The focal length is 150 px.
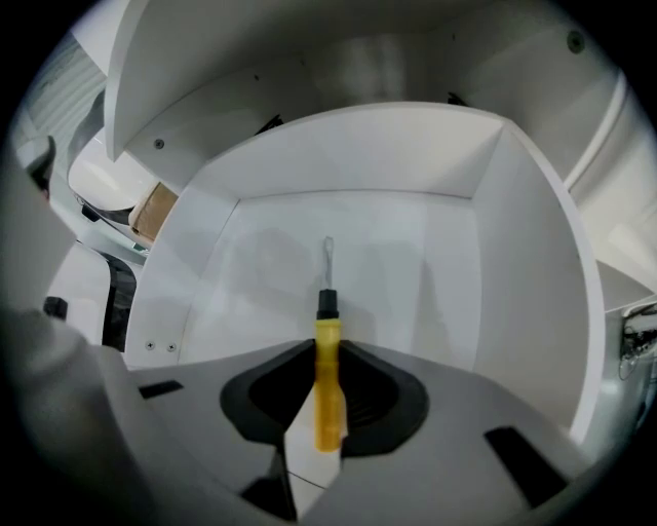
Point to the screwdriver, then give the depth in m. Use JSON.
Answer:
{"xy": [326, 396], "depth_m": 0.095}

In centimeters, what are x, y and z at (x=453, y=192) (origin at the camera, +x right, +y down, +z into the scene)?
(11.7, -6.8, 11.7)

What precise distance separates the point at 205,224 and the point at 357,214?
0.209 metres

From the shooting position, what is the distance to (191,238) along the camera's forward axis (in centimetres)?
16.8

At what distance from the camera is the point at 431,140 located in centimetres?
8.3

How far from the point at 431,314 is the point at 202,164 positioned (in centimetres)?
33.4

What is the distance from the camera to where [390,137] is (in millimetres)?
93

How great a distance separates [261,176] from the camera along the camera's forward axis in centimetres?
16.3

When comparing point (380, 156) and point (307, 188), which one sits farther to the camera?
point (307, 188)

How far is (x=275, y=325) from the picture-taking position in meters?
0.129

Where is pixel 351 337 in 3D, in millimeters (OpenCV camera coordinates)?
(16, 55, 108)

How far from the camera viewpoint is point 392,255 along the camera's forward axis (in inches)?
4.75

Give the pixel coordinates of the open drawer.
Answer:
(518, 256)

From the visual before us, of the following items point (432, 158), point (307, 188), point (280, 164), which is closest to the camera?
point (432, 158)

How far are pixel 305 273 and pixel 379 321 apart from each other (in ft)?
0.244

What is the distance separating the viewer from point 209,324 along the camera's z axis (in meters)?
0.154

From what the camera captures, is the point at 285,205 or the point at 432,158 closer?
the point at 432,158

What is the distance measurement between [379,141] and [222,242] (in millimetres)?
227

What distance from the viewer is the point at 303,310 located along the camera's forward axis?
0.127m
